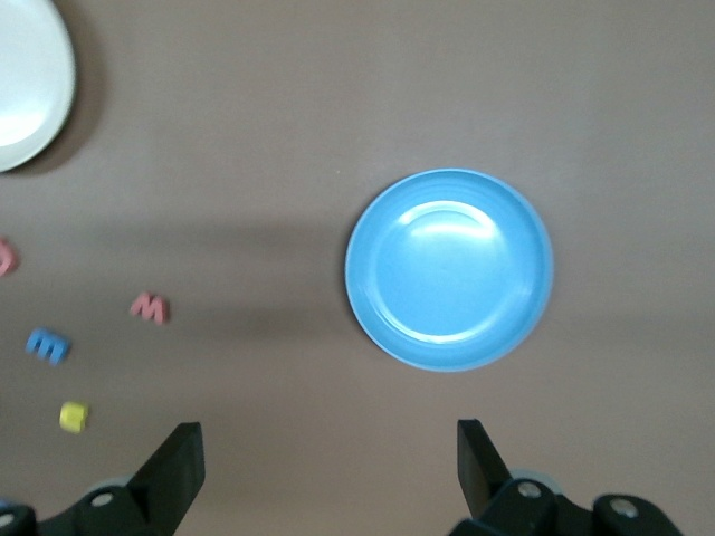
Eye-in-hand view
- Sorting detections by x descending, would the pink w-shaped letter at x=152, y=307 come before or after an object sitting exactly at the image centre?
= after
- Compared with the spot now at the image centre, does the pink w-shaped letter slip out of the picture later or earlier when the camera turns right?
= earlier
